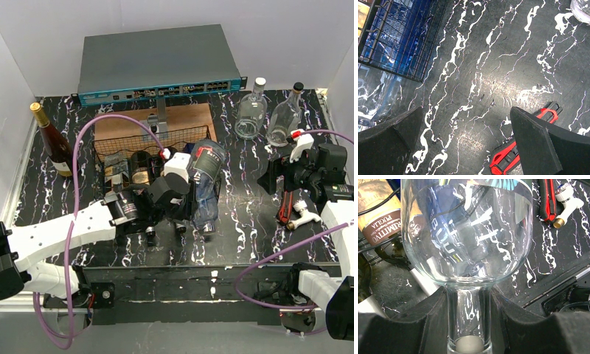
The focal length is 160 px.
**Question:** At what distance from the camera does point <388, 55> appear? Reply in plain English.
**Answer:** Its depth is about 24 centimeters.

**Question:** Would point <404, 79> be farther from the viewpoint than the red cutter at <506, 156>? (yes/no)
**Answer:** yes

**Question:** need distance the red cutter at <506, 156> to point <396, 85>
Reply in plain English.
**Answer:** Roughly 25 centimeters.

